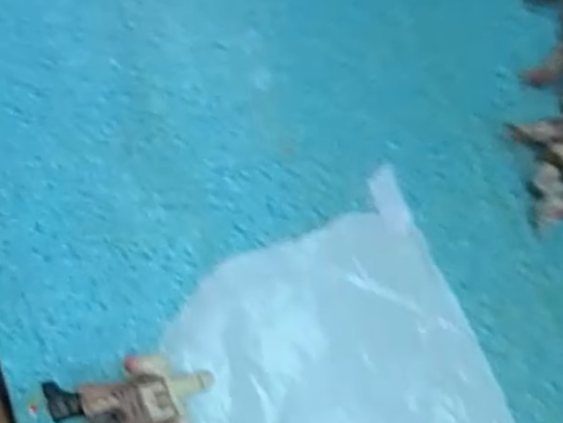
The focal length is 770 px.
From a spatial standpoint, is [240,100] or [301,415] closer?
[301,415]

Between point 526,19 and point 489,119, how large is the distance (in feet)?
0.162

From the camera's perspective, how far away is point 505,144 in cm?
33.8

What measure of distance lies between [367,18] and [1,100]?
0.162 m

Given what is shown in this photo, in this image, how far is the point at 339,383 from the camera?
301mm

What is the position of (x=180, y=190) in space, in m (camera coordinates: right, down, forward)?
(-0.042, -0.008, 0.318)

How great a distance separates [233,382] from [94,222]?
8.6cm

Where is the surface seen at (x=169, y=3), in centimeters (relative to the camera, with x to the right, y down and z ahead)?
(-5.0, -9.1, 34.6)

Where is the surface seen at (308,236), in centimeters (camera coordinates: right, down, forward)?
(1.0, 1.0, 31.8)

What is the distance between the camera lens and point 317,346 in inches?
11.96

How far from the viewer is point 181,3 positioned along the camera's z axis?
347 mm

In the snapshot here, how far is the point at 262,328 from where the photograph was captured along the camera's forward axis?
0.304m

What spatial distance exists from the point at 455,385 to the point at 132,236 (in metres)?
0.139

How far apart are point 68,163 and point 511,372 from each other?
19.6 centimetres

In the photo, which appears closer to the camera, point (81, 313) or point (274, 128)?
point (81, 313)

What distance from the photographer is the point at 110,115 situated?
0.328m

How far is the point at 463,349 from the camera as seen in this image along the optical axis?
1.016 ft

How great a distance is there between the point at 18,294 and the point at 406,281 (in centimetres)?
15.5

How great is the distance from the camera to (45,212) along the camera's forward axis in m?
0.311

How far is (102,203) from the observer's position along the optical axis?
1.028 feet

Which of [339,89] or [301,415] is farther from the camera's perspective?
[339,89]
